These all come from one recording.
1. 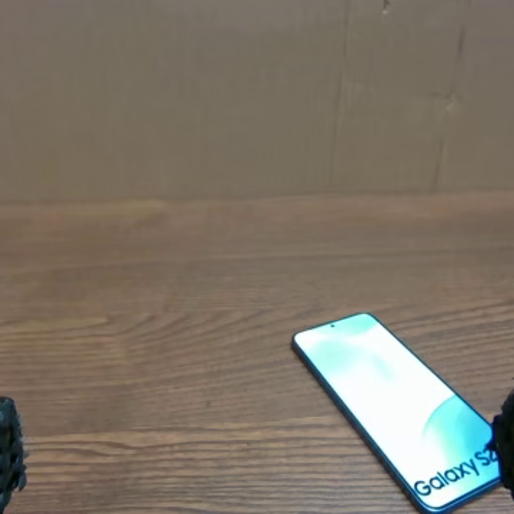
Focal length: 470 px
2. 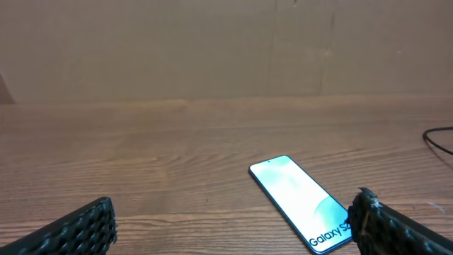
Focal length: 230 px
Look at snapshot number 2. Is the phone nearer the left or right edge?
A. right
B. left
A
